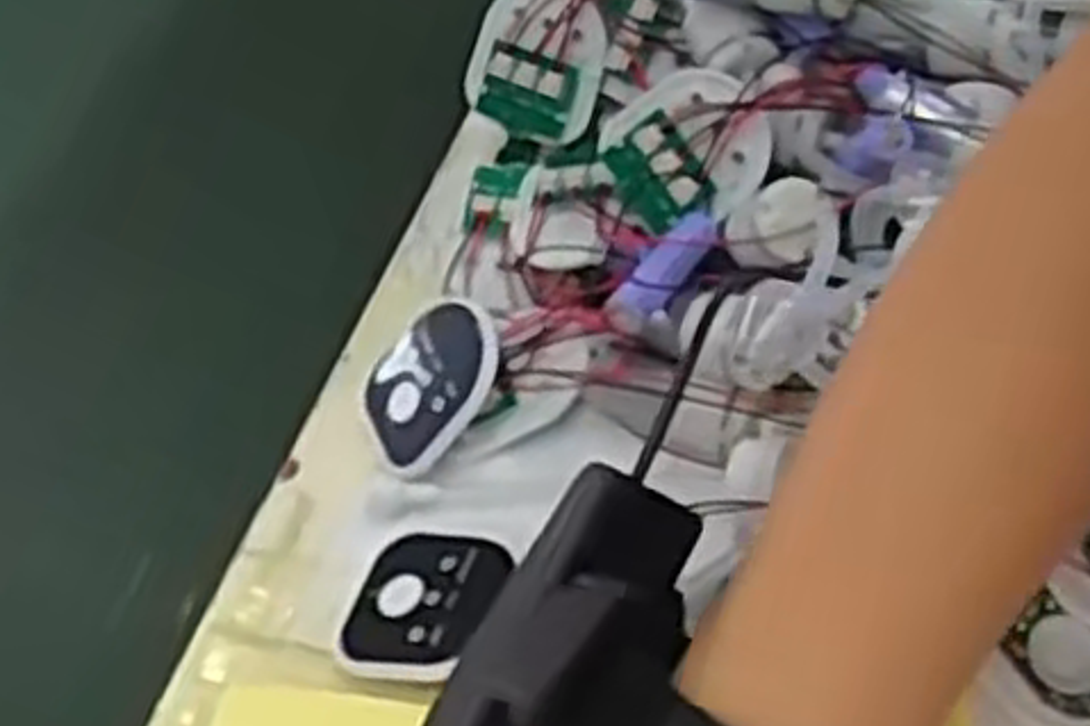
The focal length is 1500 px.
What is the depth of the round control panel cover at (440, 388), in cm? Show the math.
Edges: (492, 320), (380, 454)
Physical span: about 5.7 cm
Span in the image = sqrt((492 - 380)^2 + (454 - 320)^2) = 175 px
Distance = focal length * physical span / span in the image = 1500 * 5.7 / 175 = 48.9 cm
